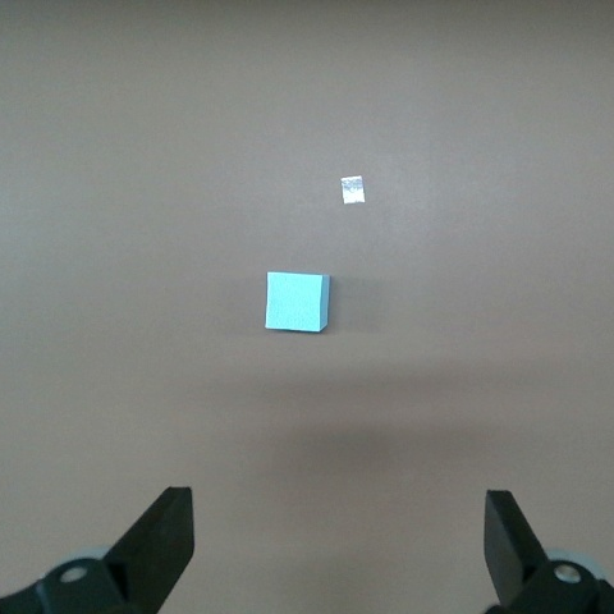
forward fingertip travel left to the blue block seen at (297, 303): 14.6 inches
planar fingertip move to the blue block seen at (297, 303): 2.8 inches left, 1.5 inches up
